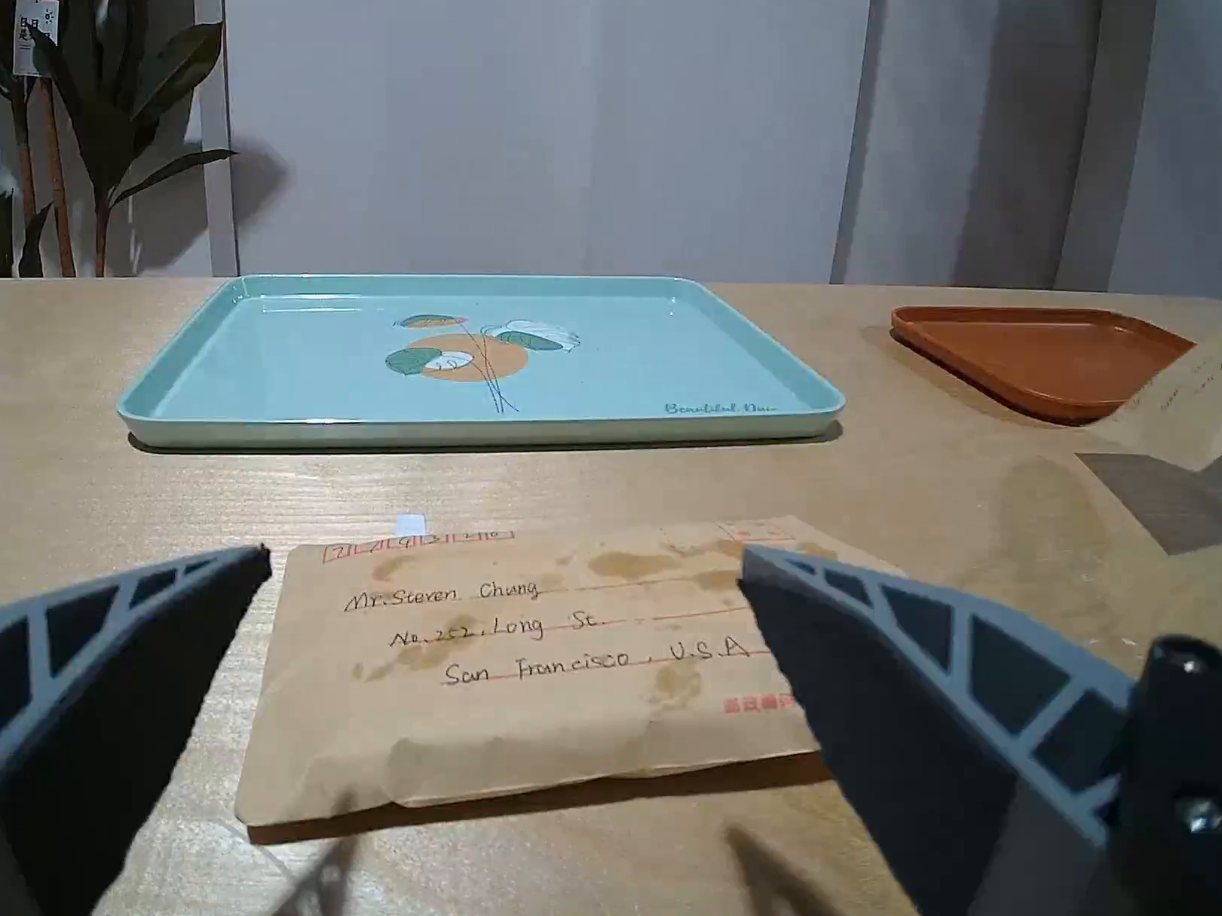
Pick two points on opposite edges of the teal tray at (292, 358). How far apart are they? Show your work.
Actual span ~ 34.4 cm
Edges: (152, 361), (800, 361)
Apparent span = 800 - 152 = 648 px
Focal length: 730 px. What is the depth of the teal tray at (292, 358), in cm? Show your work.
Distance = focal length * actual span / apparent span = 730 * 34.4 / 648 = 38.8 cm
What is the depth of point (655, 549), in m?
0.22
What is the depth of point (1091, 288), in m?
1.72
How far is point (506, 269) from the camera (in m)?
1.68
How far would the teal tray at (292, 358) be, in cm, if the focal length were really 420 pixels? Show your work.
Distance = focal length * actual span / apparent span = 420 * 34.4 / 648 = 22.3 cm
